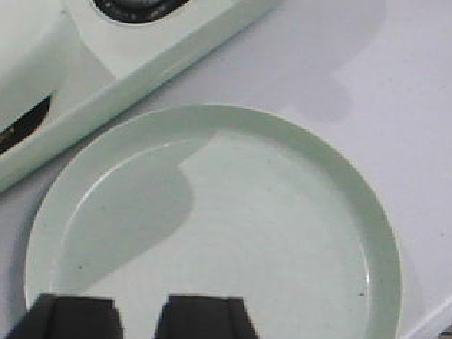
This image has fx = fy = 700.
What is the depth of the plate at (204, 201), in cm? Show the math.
Actual size ~ 18.5 cm
Opposite edges: (25, 293), (398, 252)
Size in pixels = sqrt((398 - 25)**2 + (293 - 252)**2) = 375 px
Distance from the camera = focal length * actual size / size in pixels = 700 * 18.5 / 375 = 34.5 cm
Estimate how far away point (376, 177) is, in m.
0.386
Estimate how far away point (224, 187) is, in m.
0.382
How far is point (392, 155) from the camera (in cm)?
39.1
